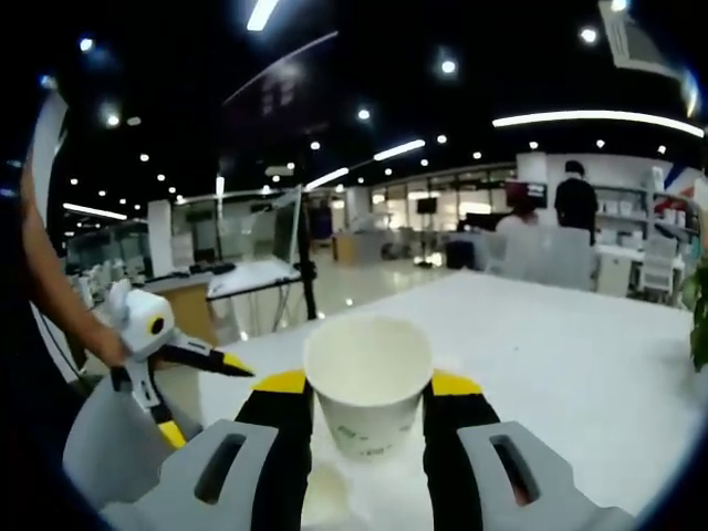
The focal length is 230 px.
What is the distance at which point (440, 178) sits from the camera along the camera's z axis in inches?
213.37

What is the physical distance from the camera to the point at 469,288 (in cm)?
90.1

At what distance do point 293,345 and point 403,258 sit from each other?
5.670 metres

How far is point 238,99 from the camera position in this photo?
614 millimetres

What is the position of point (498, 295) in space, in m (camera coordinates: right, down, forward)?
(0.497, 0.101, 0.775)

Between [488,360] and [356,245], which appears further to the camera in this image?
[356,245]

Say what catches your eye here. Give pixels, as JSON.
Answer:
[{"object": "held cup", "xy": [366, 382]}]

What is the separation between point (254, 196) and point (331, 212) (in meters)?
2.522

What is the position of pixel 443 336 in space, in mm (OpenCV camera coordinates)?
(191, 168, 541)

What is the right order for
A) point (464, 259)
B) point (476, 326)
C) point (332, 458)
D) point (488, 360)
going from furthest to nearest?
point (464, 259) > point (476, 326) > point (488, 360) > point (332, 458)

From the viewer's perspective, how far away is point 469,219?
15.490 ft

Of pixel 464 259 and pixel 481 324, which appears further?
pixel 464 259

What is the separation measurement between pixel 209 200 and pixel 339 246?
4236 millimetres

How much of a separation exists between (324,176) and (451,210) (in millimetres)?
3462

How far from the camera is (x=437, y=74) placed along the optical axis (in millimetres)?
2049

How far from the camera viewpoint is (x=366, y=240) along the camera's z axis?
5.666 meters

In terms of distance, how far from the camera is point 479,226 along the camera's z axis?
15.043ft

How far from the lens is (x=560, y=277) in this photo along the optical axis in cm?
78.1
